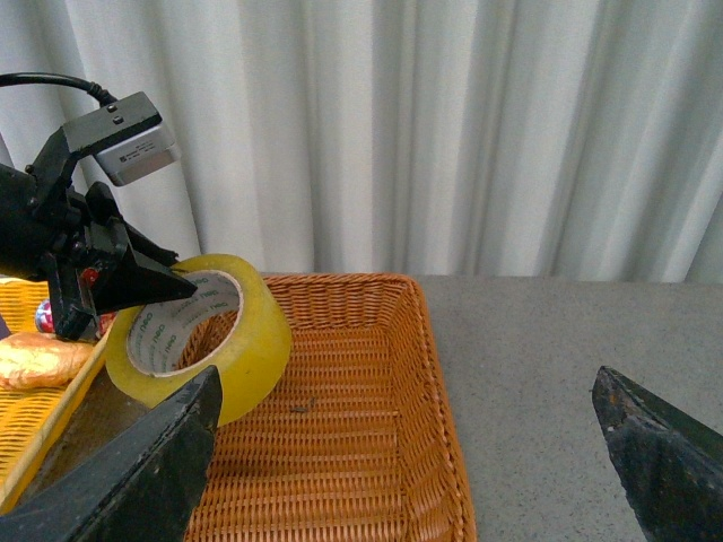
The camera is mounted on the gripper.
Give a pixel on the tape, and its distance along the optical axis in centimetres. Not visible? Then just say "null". (243, 344), 27 centimeters
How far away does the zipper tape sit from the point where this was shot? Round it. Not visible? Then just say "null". null
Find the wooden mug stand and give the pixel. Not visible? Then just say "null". null
